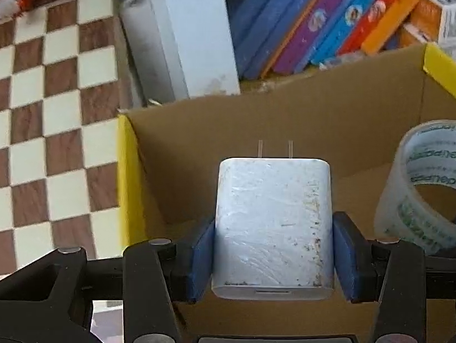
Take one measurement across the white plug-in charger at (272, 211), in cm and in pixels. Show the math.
Real size ≈ 5.2 cm
Endpoints: (272, 158), (272, 301)
Size in the image = 301 - 158 = 143 px
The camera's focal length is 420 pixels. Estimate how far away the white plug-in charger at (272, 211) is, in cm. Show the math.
Distance = focal length · real size / size in the image = 420 · 5.2 / 143 = 15.3 cm
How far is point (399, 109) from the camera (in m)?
0.332
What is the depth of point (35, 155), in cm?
25.8
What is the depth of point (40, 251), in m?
0.231
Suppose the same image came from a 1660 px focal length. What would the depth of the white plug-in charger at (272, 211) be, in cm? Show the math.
Distance = focal length · real size / size in the image = 1660 · 5.2 / 143 = 60.4 cm
